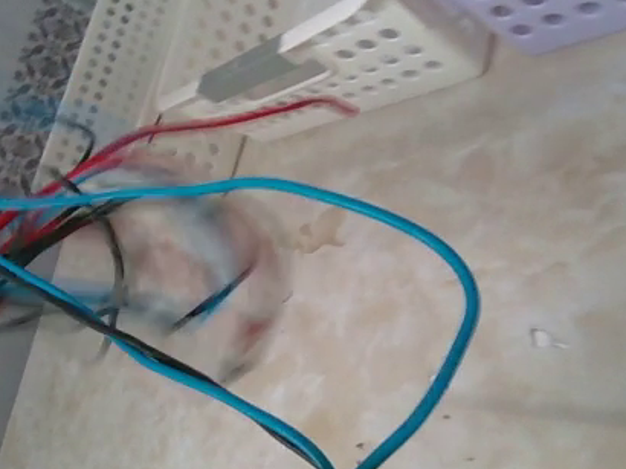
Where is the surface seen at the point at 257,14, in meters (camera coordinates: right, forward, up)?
(-0.040, 0.448, 0.158)

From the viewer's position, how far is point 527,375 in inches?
8.74

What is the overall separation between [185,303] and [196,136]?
4.84 inches

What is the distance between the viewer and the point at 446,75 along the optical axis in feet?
0.980

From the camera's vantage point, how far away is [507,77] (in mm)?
284

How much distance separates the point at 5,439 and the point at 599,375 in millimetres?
689

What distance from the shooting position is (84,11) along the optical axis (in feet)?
2.886

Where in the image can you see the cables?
[466,295]

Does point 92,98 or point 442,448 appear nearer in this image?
point 442,448

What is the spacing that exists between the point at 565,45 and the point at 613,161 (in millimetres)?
62

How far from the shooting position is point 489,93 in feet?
0.947

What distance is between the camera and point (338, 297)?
32.2 centimetres

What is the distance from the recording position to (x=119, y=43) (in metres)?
0.654

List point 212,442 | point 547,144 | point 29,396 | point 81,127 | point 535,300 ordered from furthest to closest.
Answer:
point 29,396 > point 81,127 > point 212,442 > point 547,144 > point 535,300

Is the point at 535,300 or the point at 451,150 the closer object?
the point at 535,300

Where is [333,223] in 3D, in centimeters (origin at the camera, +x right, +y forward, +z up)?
(1.2, 34.8, 0.6)

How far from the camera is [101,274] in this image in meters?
0.616

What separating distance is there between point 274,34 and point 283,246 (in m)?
0.171
